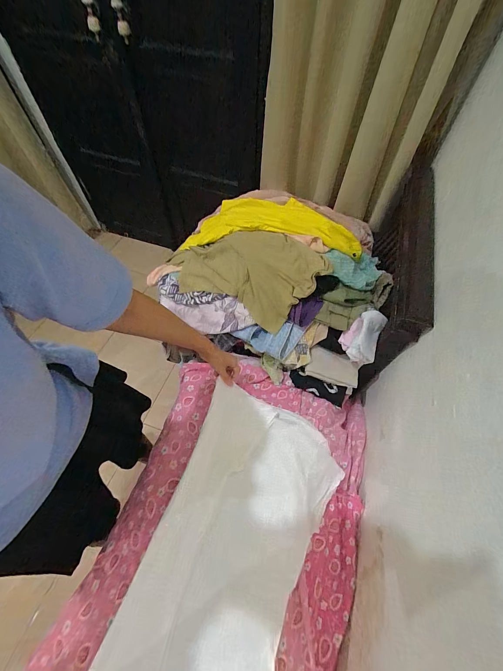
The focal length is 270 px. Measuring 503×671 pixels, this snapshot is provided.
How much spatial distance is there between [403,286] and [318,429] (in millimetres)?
427

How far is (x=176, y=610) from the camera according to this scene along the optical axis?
44.3 cm

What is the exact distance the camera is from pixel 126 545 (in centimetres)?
53.6

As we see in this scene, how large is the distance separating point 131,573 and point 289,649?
301 mm

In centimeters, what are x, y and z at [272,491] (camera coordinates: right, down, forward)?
(4.2, 30.9, 54.2)

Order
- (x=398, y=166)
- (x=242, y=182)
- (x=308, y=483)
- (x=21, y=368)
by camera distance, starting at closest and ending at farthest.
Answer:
1. (x=21, y=368)
2. (x=308, y=483)
3. (x=398, y=166)
4. (x=242, y=182)

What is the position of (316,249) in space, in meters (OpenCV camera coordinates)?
(0.171, -0.227, 0.716)

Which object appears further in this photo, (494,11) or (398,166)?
(398,166)

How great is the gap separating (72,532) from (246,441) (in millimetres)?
491

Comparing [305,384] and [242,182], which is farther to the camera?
[242,182]

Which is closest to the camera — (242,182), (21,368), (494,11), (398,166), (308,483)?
(21,368)

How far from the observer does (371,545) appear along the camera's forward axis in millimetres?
518

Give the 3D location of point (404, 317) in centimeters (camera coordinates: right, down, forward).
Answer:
(36.0, -4.1, 64.2)

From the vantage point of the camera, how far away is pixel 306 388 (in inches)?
28.95

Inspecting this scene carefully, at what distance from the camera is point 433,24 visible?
2.034 ft

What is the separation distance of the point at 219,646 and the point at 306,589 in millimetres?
171

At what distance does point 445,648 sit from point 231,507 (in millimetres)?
342

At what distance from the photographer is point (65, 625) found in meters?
0.478

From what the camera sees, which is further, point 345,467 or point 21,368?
point 345,467

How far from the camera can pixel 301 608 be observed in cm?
48.7

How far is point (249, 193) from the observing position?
926 millimetres

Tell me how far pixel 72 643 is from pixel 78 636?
12 mm

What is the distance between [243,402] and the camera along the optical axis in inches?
24.80
